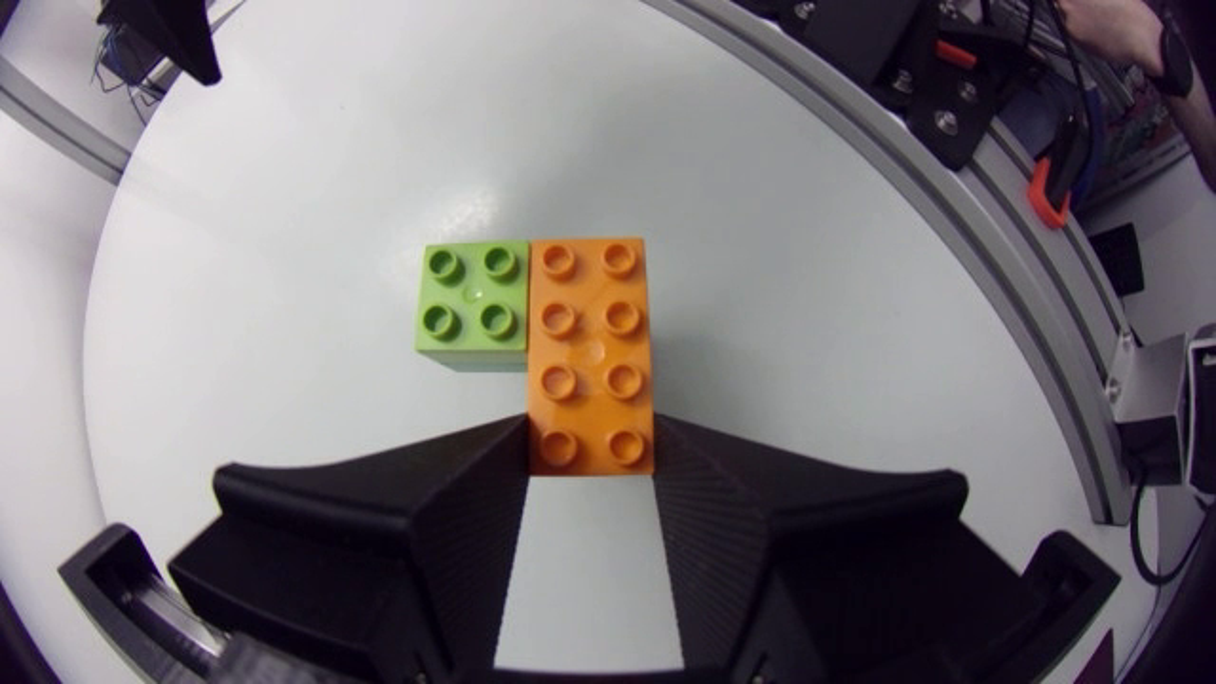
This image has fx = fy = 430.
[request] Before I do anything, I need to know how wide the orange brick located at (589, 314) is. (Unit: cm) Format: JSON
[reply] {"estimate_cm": 3.1}
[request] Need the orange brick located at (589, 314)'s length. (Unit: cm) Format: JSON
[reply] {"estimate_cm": 6.3}
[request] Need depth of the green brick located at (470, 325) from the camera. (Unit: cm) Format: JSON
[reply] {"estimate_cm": 11.6}
